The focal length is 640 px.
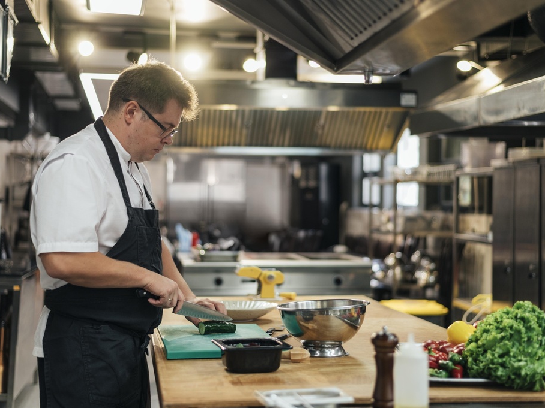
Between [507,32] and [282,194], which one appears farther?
[282,194]

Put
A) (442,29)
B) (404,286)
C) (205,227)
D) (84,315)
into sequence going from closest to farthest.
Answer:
(442,29), (84,315), (404,286), (205,227)

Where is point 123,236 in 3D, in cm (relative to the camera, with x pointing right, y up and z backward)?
(-48, -10, -204)

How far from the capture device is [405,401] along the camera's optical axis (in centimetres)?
125

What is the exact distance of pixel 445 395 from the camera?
1.62 metres

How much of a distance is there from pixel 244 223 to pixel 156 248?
1144 centimetres

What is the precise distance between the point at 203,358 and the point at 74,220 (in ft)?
1.88

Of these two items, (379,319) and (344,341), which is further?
(379,319)

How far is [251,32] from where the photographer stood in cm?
632

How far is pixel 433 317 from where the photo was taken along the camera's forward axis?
208 inches

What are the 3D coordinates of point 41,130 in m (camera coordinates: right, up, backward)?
(-3.50, 1.12, -9.67)

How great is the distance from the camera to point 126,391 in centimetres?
201

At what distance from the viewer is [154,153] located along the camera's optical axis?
2258 mm

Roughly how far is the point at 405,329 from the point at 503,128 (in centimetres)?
207

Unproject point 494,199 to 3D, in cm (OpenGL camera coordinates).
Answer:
(183, 3, -525)

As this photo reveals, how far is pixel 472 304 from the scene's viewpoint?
19.4 ft

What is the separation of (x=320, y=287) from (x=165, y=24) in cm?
289

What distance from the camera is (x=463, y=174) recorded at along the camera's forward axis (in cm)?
613

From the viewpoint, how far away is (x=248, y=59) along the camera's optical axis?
19.5 ft

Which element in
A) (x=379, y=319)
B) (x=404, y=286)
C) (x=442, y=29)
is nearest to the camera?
(x=442, y=29)

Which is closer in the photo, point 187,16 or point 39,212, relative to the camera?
point 39,212

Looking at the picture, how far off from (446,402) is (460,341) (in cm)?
46

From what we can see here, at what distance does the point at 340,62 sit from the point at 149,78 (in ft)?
2.30
